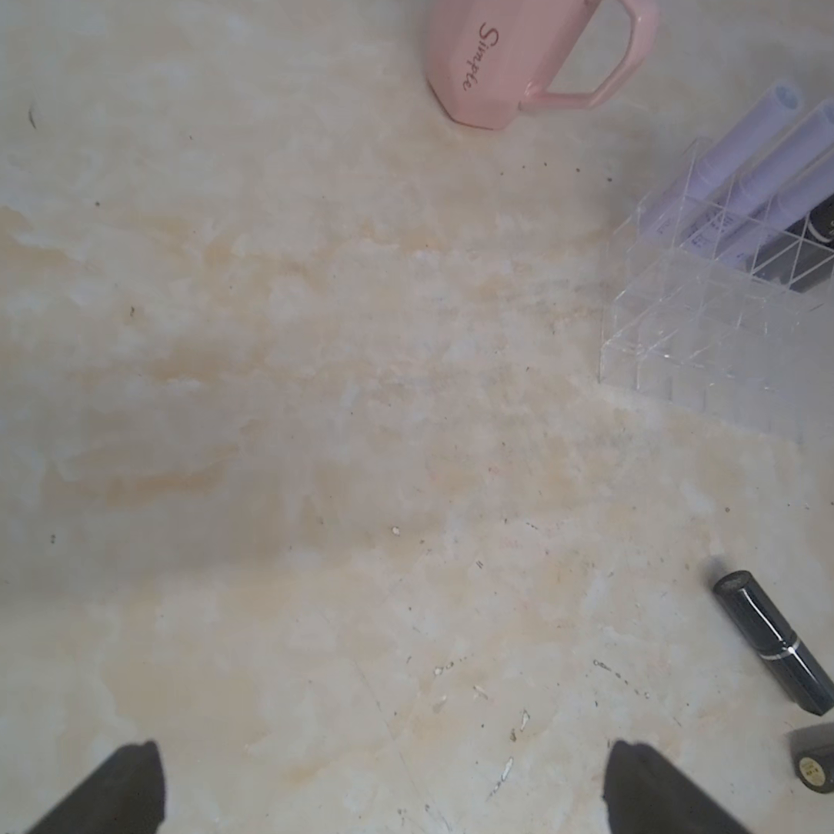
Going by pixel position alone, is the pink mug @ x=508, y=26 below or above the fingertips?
Above
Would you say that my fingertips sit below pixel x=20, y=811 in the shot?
No
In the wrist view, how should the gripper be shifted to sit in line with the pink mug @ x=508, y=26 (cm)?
right by 7, up by 15
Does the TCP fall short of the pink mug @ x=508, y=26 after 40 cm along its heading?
No
